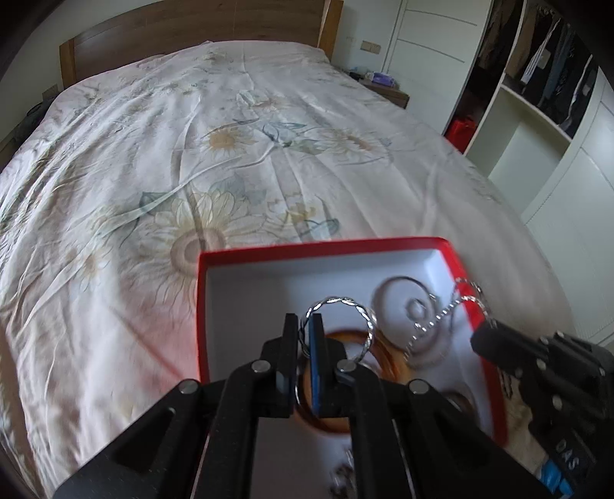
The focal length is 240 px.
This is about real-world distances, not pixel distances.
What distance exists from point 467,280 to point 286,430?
0.590 ft

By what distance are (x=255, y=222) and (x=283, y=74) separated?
0.744 meters

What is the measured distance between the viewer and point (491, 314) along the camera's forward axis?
185 millimetres

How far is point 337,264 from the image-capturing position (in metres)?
0.178

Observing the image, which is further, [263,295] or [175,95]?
[175,95]

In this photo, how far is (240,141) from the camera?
296 mm

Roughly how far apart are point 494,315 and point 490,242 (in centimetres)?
10.9

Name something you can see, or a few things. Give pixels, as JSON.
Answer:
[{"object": "chain", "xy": [433, 322]}, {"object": "twisted silver bangle", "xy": [346, 301]}]

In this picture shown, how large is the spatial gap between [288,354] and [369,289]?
11.7 cm

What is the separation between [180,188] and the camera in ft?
0.748

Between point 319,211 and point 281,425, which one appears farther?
point 319,211

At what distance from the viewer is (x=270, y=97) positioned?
440 mm

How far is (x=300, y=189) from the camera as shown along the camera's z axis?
0.244 meters

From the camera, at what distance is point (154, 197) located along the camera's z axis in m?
0.217

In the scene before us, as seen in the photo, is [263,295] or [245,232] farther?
[245,232]

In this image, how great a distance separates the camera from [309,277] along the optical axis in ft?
0.590

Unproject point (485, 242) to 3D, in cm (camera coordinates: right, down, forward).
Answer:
(23.5, -2.1, 23.9)

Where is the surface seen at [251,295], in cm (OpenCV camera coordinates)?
(-3.7, 2.6, 16.4)
